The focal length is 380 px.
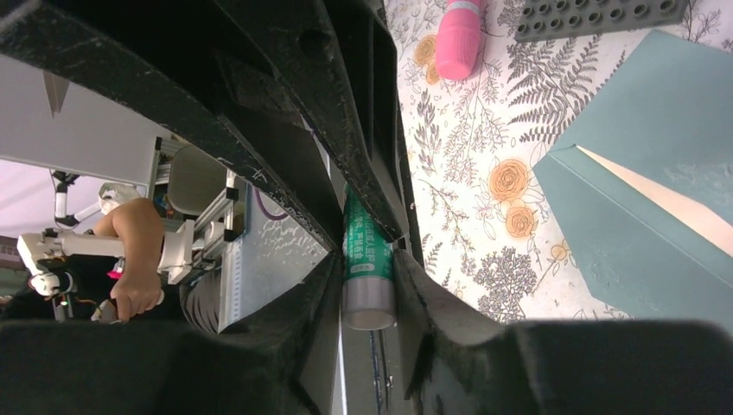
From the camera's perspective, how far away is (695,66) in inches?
9.76

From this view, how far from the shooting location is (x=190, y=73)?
0.344 ft

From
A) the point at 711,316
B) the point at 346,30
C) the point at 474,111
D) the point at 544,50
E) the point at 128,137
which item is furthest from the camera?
the point at 128,137

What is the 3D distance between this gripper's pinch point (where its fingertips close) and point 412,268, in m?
0.033

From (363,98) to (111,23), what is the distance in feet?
0.236

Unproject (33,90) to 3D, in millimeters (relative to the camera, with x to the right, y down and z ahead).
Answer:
(-1633, -588, 1794)

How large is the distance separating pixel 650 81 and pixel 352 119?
26.8cm

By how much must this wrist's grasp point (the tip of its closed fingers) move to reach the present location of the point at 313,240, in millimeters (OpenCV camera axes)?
(-87, 27, 431)

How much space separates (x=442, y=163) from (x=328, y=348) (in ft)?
1.053

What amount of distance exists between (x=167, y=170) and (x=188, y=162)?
0.730 m

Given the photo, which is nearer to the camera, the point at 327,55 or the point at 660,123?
the point at 327,55

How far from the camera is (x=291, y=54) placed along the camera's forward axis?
0.311 ft

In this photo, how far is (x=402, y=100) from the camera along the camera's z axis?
1.571 feet

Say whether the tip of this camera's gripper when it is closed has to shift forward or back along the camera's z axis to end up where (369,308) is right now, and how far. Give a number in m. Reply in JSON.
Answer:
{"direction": "back", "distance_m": 0.026}

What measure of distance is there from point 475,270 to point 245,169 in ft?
0.908

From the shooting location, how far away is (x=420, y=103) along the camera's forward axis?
0.452 m

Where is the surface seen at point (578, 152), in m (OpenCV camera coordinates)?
(0.166, -0.047, 0.296)

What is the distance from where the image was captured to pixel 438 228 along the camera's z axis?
39.5cm

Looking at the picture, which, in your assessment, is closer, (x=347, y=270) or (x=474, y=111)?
(x=347, y=270)

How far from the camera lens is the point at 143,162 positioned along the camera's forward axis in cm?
214.2

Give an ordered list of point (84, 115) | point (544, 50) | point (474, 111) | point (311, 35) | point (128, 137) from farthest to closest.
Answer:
point (128, 137)
point (84, 115)
point (474, 111)
point (544, 50)
point (311, 35)

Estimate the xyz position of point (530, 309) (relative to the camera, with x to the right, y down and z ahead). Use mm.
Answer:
(131, 80, 305)

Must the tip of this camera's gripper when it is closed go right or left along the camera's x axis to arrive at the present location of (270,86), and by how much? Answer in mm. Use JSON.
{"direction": "left", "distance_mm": 38}

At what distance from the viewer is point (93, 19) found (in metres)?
0.081

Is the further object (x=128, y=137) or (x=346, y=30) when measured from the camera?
(x=128, y=137)

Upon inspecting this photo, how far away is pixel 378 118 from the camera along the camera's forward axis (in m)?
0.148

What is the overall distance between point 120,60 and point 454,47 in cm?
34.0
